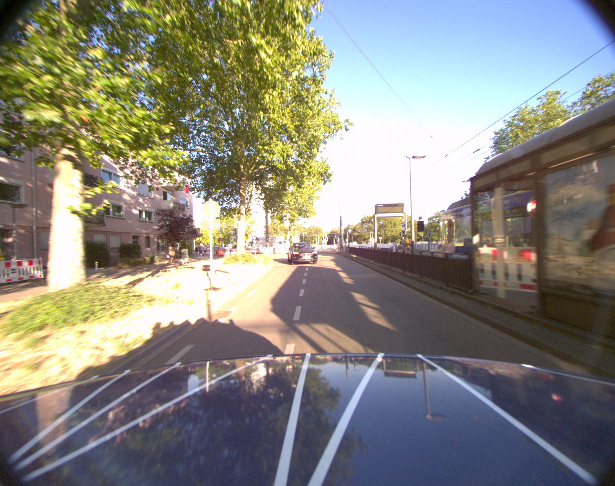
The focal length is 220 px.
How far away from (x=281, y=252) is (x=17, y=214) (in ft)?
83.2

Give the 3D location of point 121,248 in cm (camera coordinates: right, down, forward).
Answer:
(-1637, 28, 1884)

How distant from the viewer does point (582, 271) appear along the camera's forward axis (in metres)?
2.77

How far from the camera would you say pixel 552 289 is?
10.4ft

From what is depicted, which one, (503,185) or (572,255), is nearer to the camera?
(572,255)

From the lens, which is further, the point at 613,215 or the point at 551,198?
the point at 551,198

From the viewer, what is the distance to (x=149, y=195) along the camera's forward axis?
23.9 metres

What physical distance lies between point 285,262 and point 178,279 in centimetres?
940

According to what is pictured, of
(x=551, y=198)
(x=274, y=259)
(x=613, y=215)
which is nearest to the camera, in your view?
(x=613, y=215)

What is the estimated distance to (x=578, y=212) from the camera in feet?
9.18

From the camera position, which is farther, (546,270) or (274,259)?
(274,259)

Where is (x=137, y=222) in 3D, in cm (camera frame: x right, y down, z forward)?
(-1757, -232, 2213)

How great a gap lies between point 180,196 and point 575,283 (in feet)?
114

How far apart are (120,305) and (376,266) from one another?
10.5m

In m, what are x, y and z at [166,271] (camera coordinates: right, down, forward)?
(-8.80, 1.64, 13.37)

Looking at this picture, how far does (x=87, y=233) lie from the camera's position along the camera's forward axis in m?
17.3

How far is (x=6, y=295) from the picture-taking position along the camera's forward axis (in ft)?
26.3

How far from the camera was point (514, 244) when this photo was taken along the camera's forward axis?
6.56 m

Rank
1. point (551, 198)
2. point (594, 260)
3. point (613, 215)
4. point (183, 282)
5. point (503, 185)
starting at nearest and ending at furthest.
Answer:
point (613, 215), point (594, 260), point (551, 198), point (503, 185), point (183, 282)

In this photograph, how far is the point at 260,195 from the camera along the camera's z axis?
24.9 meters

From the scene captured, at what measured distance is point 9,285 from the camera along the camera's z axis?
32.2ft

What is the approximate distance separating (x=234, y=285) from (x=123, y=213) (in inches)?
771

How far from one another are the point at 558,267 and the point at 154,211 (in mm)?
30346
